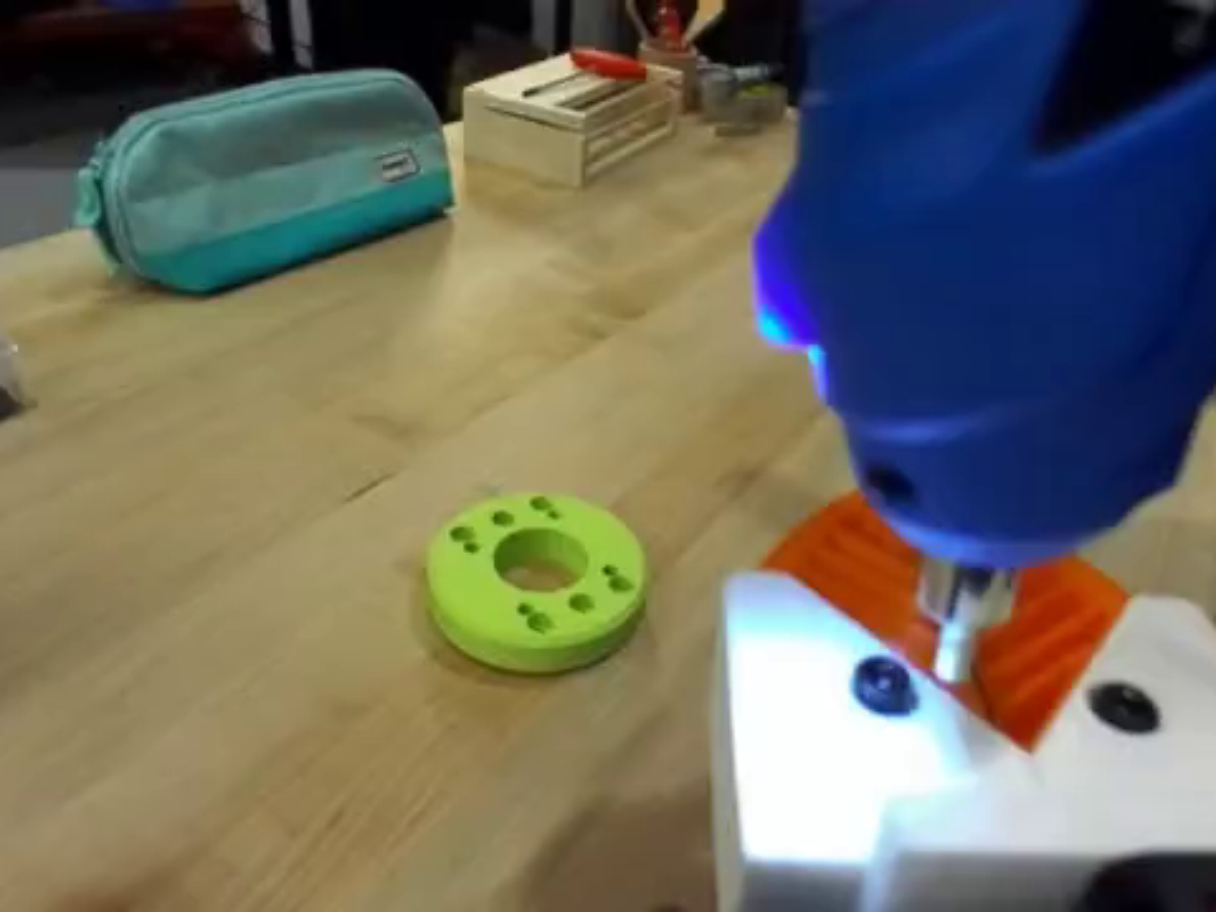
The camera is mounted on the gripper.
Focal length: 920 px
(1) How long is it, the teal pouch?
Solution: 8.7 inches
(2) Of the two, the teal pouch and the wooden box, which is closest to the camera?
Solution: the teal pouch
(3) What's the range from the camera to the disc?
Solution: 14.9 inches
